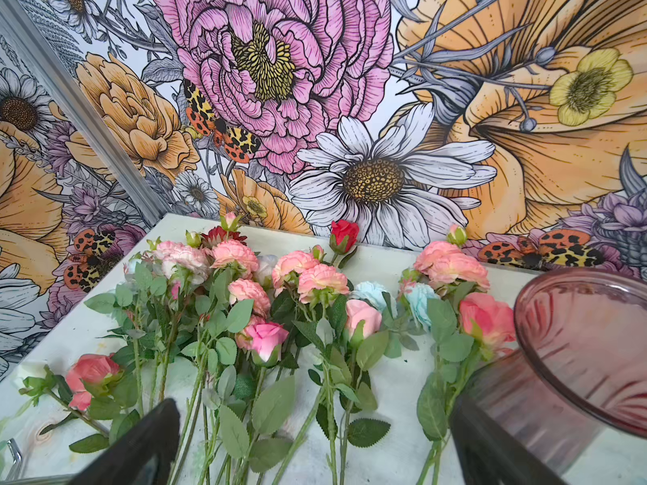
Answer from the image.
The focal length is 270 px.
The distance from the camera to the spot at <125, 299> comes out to 19 in.
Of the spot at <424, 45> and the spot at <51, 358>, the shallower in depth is the spot at <424, 45>.
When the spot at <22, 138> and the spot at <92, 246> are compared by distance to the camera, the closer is the spot at <22, 138>.
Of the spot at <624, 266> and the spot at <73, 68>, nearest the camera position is the spot at <624, 266>.
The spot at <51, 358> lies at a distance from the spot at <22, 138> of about 16 in.
